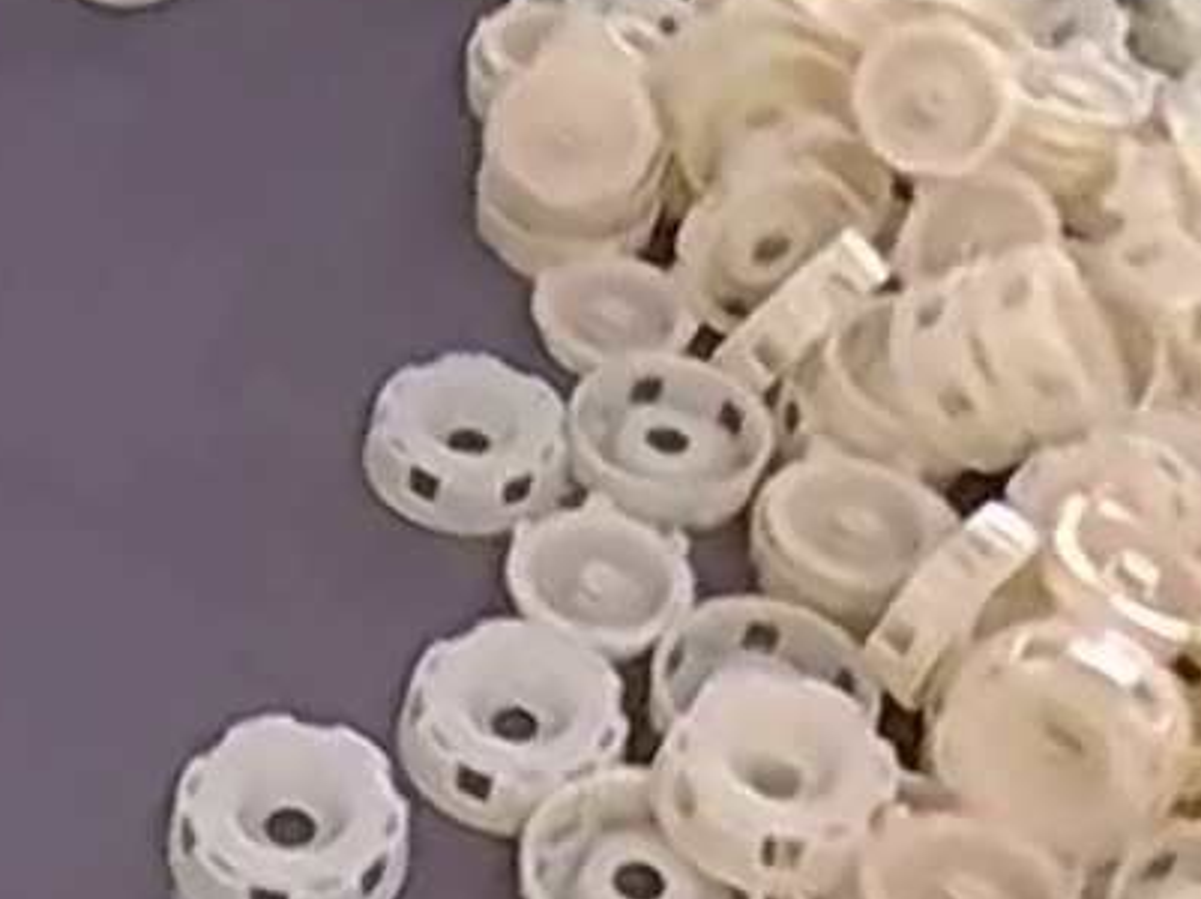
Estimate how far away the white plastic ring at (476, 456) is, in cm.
72.7
